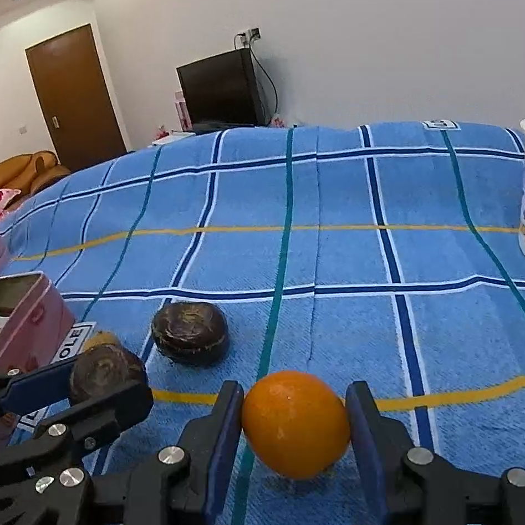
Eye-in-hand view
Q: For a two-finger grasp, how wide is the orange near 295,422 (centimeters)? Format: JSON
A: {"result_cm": 3.4}
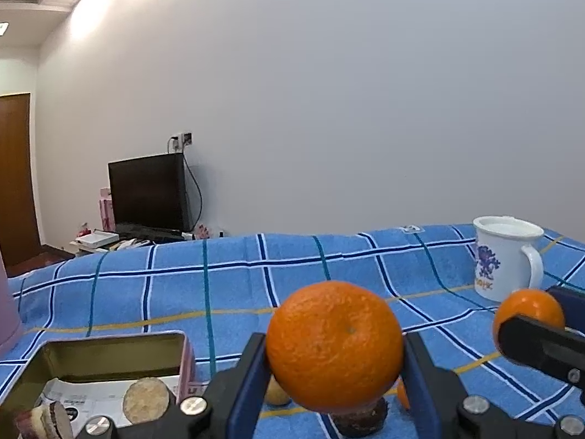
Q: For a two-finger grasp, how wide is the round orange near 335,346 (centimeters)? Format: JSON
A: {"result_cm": 4.5}
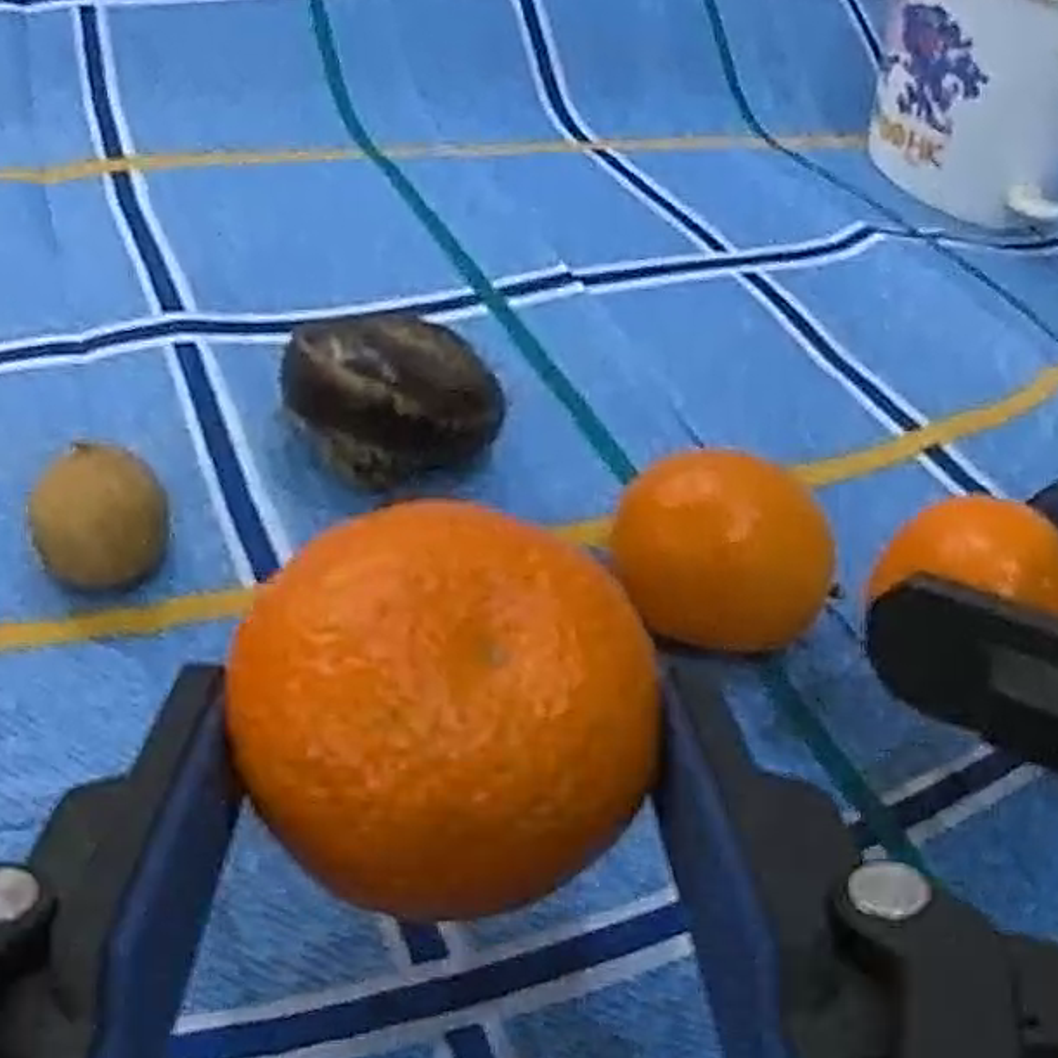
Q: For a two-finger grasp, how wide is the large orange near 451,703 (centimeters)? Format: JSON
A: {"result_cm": 4.4}
